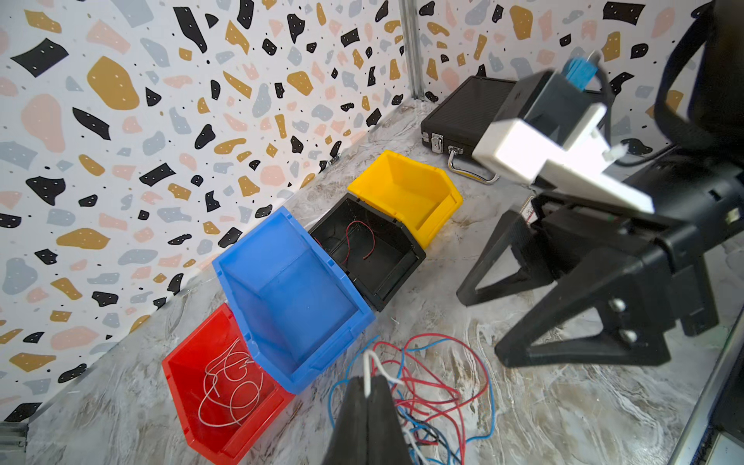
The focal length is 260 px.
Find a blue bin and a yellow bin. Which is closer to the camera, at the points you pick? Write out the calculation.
Blue bin: at (300, 310), depth ≈ 46.6 cm
Yellow bin: at (409, 189), depth ≈ 54.5 cm
Comparison: 46.6 < 54.5
Closer: blue bin
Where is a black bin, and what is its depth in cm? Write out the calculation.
Pixel: (393, 247)
Edge pixels: (332, 208), (403, 282)
Apparent size = √((403 - 332)² + (282 - 208)²) = 103 px
True size ≈ 18.0 cm
Distance = focal length · true size / apparent size = 260 · 18.0 / 103 = 45.4 cm
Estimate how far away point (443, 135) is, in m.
0.550
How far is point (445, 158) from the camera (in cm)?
58.7
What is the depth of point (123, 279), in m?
0.511
